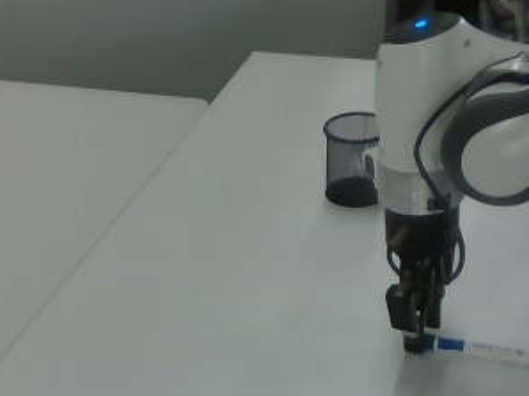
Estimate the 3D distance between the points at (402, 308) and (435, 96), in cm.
22.5
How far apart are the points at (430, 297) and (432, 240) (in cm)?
7.6
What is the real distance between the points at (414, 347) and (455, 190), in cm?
19.0
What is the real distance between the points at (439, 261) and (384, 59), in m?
0.243
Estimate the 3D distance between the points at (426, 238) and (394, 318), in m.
0.094
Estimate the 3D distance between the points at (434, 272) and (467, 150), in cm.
22.3
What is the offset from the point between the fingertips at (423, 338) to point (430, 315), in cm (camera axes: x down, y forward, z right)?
-2.6, 0.7, 0.9
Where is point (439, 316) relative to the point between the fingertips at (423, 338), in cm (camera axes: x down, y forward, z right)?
-2.4, 0.2, 1.8
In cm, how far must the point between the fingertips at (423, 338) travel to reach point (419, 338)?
3.7
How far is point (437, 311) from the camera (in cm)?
120.1
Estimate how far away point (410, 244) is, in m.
1.093
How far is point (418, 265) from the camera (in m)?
1.106
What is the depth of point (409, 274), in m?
1.115
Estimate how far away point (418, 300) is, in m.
1.140
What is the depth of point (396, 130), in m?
1.021
